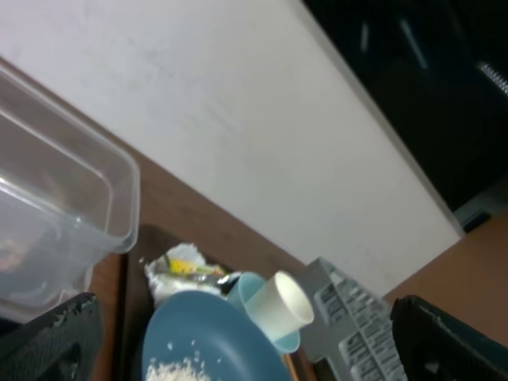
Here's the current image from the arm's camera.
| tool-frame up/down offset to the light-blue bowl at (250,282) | down 26 centimetres |
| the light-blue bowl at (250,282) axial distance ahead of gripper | 31 centimetres |
